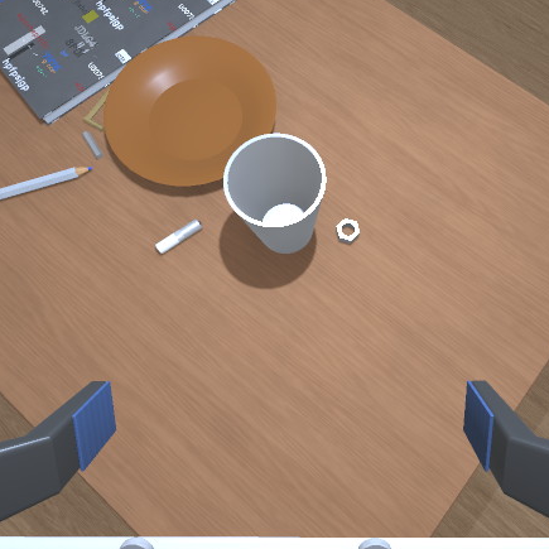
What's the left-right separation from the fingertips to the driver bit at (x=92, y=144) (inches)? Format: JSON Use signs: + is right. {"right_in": -8.6}
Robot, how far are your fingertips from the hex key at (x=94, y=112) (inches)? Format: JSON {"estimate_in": 16.8}
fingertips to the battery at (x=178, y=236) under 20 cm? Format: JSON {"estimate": false}
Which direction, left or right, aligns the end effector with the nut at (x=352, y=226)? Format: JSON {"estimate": "right"}
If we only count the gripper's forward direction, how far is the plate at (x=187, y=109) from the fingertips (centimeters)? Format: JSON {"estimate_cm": 34.6}
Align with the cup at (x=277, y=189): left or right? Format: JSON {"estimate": "left"}
